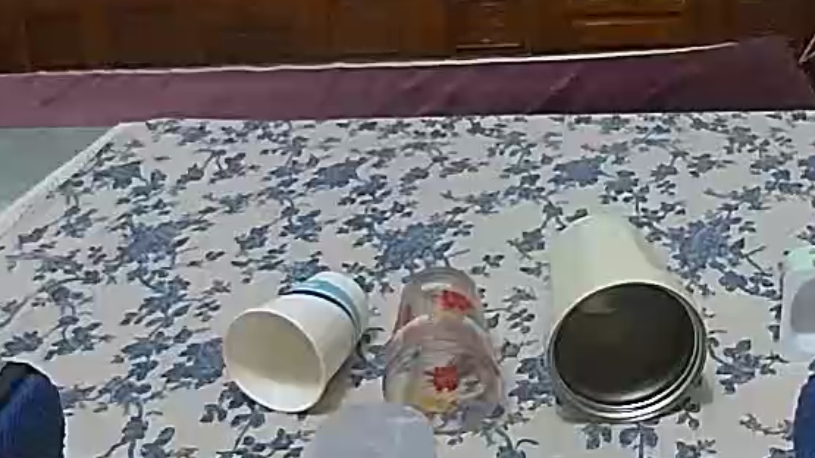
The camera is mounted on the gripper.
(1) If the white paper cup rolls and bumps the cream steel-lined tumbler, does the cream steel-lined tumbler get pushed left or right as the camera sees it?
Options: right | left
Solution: right
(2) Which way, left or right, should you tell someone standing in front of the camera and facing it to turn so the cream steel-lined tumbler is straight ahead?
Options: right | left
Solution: left
